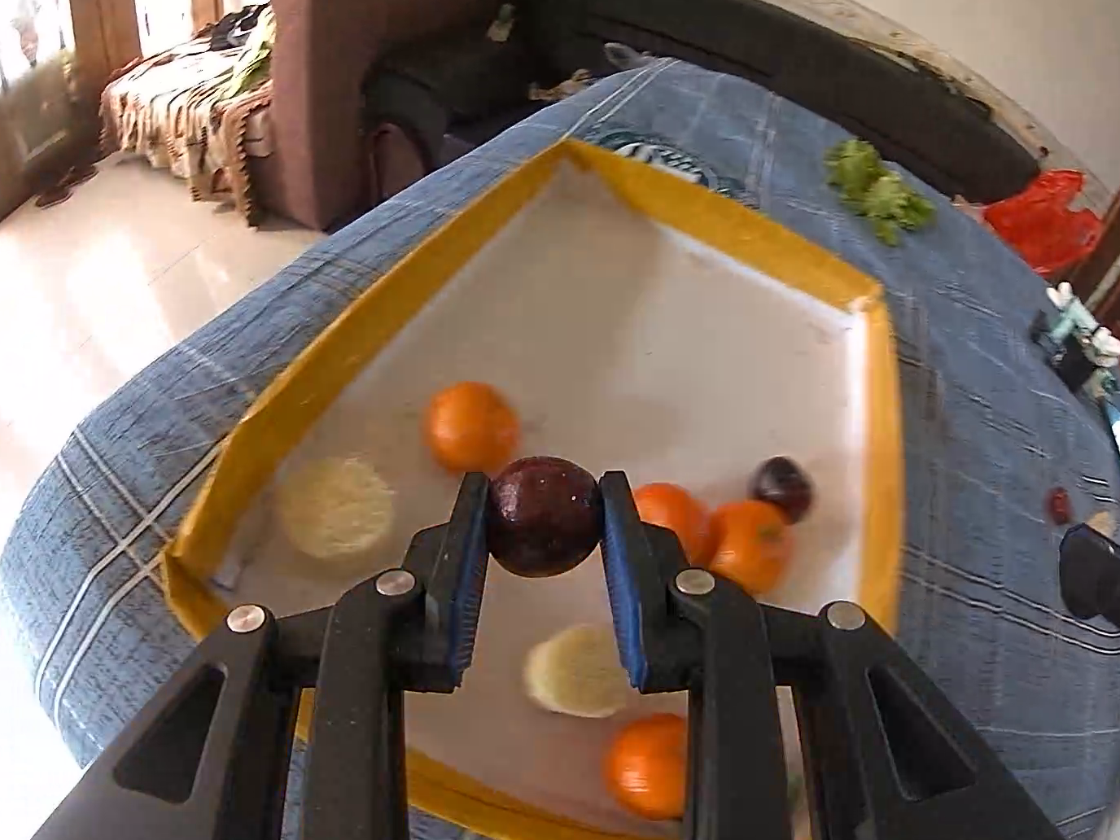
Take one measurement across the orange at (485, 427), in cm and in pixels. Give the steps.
Actual span ≈ 3.5 cm
Edges: (422, 429), (520, 426)
Span in pixels = √((520 - 422)² + (429 - 426)²) = 98 px
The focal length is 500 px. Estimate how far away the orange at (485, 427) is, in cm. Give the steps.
Distance from the camera = focal length · actual span / span in pixels = 500 · 3.5 / 98 = 17.9 cm
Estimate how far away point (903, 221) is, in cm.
41.5
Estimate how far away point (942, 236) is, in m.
0.44
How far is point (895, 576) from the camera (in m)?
0.14
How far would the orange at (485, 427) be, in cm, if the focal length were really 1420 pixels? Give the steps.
Distance from the camera = focal length · actual span / span in pixels = 1420 · 3.5 / 98 = 50.7 cm
